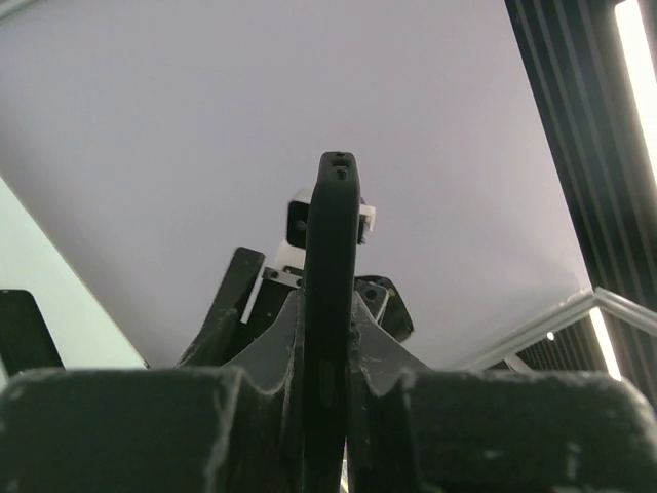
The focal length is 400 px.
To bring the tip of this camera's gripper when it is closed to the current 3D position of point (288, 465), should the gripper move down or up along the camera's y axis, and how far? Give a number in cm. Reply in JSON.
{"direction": "down", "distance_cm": 2.2}

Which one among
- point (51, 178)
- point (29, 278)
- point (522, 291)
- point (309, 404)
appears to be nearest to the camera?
point (309, 404)

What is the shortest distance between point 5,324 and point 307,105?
0.578 metres

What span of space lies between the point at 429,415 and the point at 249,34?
31.64 inches

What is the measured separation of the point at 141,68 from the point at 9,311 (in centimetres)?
44.8

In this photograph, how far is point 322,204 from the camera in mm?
99

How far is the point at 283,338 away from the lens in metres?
0.096

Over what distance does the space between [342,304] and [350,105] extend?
72.9 cm

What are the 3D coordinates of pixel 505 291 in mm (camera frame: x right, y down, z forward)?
(396, 94, 913)

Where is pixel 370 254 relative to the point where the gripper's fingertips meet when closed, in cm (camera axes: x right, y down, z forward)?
(8.2, -0.8, 69.9)

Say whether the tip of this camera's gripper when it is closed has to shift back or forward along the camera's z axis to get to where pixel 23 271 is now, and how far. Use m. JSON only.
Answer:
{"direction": "forward", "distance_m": 0.437}

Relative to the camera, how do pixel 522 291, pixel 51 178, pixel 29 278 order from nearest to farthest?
pixel 29 278 < pixel 51 178 < pixel 522 291

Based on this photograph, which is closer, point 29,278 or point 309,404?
point 309,404

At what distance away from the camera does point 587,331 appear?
10.826 feet

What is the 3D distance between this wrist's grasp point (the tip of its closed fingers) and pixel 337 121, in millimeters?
676

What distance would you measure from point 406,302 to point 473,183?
0.292m

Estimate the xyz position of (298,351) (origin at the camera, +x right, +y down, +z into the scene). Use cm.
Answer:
(-0.8, 2.3, 9.1)

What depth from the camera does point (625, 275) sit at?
2425 mm

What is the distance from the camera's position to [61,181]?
28.73 inches

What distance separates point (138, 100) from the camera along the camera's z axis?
28.08 inches

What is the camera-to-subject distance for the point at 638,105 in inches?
72.88

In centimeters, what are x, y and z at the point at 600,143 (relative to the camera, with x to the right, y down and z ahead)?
(150.1, -59.7, 222.5)

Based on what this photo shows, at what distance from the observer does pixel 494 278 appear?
0.901m

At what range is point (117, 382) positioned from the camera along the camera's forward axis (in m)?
0.034

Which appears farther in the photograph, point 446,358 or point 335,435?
point 446,358

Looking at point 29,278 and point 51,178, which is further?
point 51,178
